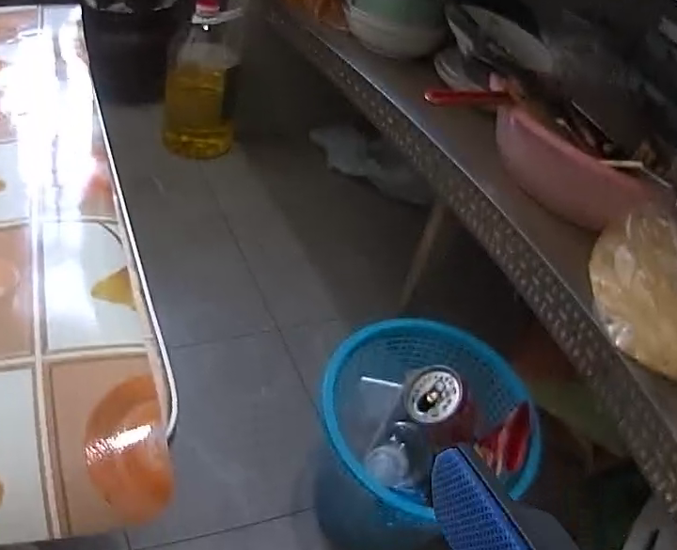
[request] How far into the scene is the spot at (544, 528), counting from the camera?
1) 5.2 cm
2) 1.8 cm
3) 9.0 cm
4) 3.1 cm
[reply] 3
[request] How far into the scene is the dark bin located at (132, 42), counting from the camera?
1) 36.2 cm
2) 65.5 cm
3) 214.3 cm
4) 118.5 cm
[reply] 4
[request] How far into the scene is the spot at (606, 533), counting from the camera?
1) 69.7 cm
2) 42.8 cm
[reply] 1
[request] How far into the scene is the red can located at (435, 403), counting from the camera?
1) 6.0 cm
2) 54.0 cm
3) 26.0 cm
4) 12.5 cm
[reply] 2
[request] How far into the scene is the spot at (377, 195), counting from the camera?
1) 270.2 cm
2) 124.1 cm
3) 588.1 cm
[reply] 2
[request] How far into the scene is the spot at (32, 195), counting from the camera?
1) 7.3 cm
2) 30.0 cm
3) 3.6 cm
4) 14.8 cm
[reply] 2
